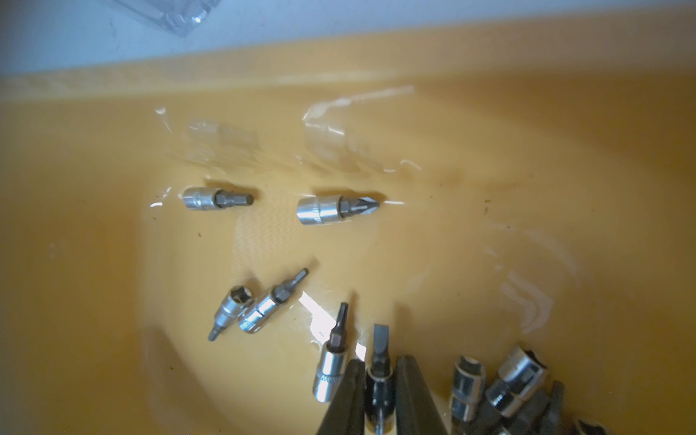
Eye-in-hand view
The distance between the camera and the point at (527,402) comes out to 8.5 centimetres.
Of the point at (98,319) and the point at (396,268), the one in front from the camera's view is the point at (396,268).
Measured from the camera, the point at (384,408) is 8.0 centimetres away.
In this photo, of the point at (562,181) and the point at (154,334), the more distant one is the point at (154,334).
